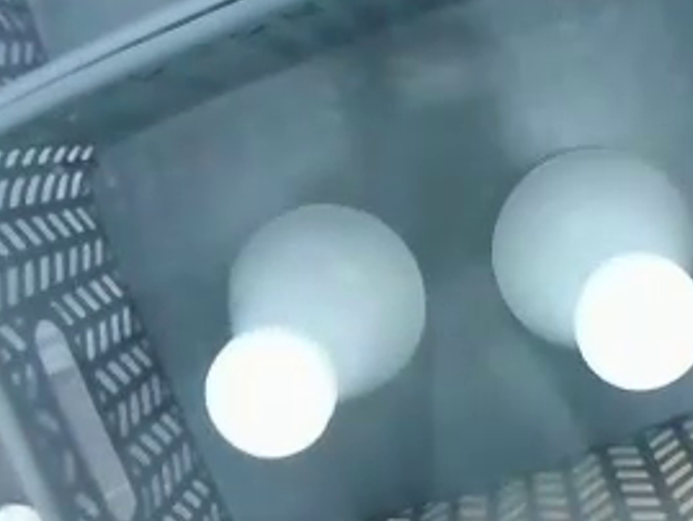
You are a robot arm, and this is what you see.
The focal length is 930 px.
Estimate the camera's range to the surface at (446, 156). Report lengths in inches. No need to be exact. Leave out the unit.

15

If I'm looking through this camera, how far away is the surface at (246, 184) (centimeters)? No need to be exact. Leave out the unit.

41

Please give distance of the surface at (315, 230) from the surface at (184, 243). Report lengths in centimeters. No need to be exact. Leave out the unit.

7

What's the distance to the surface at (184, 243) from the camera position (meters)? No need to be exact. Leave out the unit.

0.41

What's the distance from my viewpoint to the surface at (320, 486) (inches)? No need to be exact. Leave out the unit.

17

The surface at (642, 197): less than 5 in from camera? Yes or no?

no

